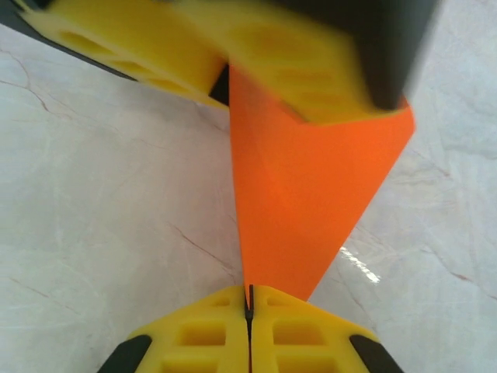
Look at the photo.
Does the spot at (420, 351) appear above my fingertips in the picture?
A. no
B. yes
A
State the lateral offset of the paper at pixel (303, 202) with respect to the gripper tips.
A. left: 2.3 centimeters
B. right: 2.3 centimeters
B
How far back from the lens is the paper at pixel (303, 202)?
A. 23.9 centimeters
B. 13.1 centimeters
B
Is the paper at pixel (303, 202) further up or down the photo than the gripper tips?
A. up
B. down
A
